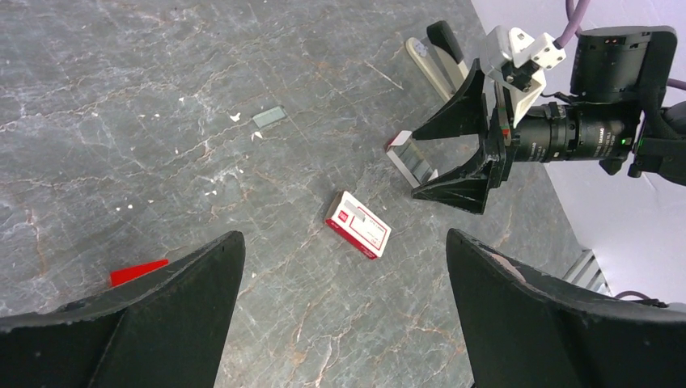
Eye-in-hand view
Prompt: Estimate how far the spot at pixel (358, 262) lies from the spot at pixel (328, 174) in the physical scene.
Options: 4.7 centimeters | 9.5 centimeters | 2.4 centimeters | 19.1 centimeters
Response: 9.5 centimeters

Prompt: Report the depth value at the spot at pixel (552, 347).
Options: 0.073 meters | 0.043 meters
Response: 0.073 meters

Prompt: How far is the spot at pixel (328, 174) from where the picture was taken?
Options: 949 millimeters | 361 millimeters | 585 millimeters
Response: 361 millimeters

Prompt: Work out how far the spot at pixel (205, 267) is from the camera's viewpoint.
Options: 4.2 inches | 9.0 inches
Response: 4.2 inches

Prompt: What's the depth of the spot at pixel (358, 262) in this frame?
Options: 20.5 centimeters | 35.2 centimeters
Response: 35.2 centimeters

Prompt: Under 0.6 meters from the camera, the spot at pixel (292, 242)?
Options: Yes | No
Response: Yes

